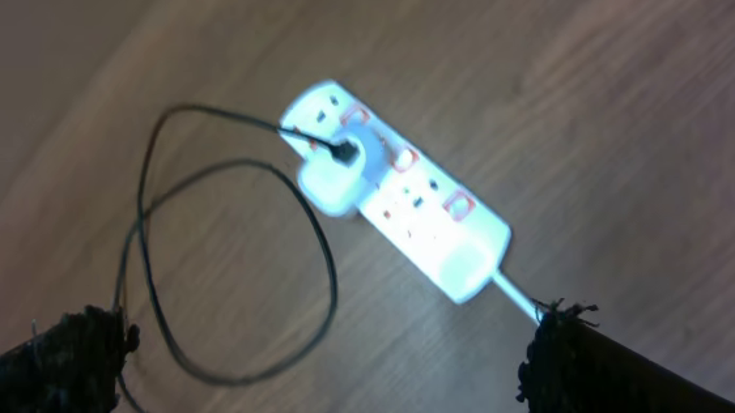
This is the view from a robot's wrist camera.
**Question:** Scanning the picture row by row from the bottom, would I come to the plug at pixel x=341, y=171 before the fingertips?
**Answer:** no

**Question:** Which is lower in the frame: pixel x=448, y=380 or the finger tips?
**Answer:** pixel x=448, y=380

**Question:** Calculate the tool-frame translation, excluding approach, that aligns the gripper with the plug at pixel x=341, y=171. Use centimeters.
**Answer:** right 0.6, then down 5.3

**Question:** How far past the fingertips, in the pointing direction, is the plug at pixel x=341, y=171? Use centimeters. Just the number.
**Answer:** 20.7

